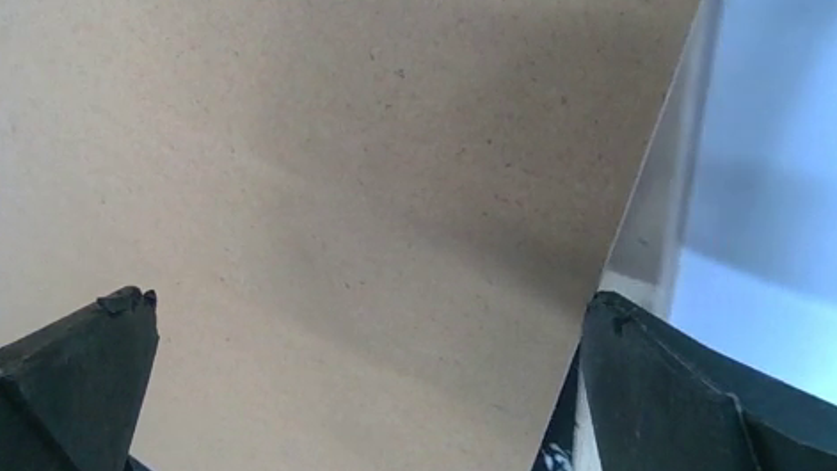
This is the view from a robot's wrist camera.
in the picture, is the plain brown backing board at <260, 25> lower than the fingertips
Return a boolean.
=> False.
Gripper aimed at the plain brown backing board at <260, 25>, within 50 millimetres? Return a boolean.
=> True
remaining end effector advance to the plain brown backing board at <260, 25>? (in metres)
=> ~0.058 metres.
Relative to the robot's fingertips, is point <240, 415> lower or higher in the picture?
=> Lower.
